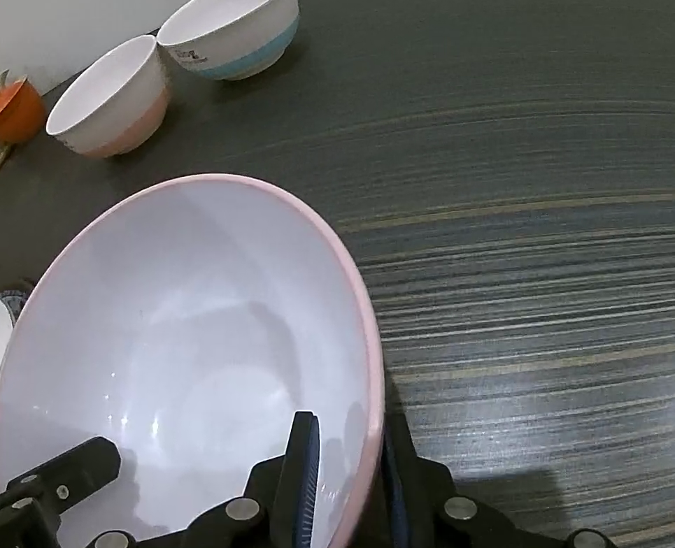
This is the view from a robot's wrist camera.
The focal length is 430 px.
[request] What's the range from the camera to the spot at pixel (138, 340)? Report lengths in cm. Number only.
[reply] 17.7
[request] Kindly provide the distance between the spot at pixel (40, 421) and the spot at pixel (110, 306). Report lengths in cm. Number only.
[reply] 6.2
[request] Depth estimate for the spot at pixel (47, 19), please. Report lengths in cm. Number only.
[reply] 36.4
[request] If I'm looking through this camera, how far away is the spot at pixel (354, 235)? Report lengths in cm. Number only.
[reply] 19.7
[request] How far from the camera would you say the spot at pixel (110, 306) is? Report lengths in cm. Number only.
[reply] 17.3
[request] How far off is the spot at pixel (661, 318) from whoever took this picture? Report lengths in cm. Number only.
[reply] 13.8
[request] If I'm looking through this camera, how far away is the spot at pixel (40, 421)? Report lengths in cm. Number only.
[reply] 14.8
